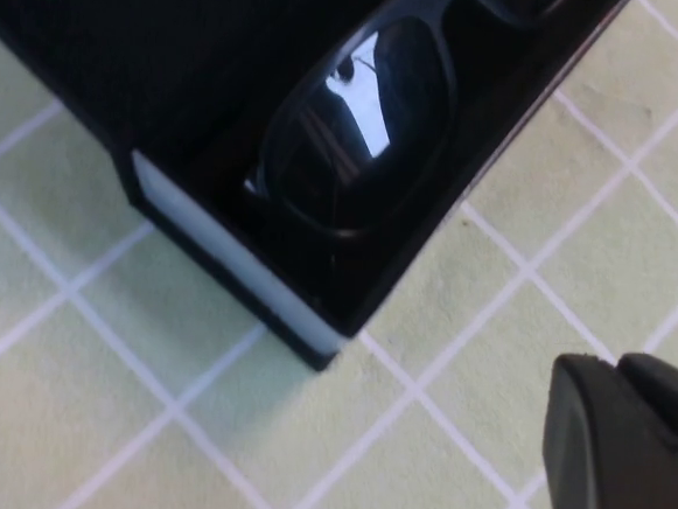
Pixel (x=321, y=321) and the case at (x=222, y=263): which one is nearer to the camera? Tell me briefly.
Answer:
Pixel (x=321, y=321), by the look of it.
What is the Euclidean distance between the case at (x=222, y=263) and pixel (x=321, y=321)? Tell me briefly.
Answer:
3.8 centimeters
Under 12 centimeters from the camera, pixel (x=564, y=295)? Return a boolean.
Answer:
False
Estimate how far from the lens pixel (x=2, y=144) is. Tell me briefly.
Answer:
Roughly 18.8 centimeters from the viewpoint.
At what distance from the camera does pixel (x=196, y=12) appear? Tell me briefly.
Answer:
15.8 centimeters.
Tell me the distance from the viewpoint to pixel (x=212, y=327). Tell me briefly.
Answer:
18.4 centimeters or so.
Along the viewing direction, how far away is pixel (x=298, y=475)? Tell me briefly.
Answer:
It's about 17.8 centimeters away.
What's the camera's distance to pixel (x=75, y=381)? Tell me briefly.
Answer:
Close to 17.6 centimeters.
